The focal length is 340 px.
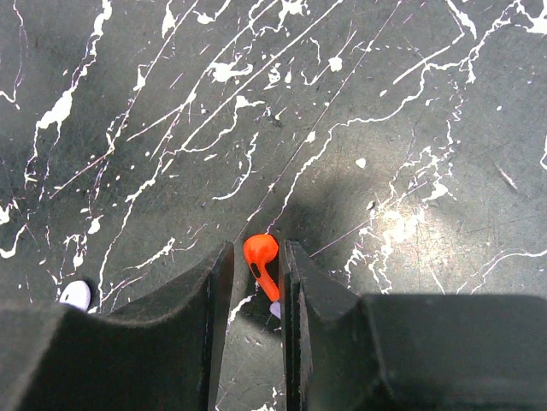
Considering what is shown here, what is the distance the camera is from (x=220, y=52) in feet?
0.558

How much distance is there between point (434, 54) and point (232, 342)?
6.64 inches

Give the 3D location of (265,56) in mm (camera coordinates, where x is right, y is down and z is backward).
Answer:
(-4, -75, -166)

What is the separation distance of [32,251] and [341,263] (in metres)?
0.176

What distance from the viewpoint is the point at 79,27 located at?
185mm

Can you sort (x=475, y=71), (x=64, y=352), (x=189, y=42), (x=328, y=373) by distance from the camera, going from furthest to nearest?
(x=189, y=42), (x=475, y=71), (x=328, y=373), (x=64, y=352)

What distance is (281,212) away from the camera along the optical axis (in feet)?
0.545

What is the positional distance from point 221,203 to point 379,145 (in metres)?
0.082

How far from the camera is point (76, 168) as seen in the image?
0.187 metres

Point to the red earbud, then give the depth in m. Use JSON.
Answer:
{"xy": [261, 255], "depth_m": 0.159}

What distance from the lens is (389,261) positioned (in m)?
0.157

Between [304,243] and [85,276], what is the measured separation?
12.5 cm

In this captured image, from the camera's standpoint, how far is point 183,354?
0.062m

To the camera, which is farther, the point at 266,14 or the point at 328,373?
the point at 266,14

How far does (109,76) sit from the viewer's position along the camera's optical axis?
0.182 metres

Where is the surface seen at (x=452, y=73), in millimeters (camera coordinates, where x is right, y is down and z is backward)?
(80, -61, -150)

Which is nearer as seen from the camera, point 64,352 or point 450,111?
point 64,352

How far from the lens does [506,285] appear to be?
14.8cm
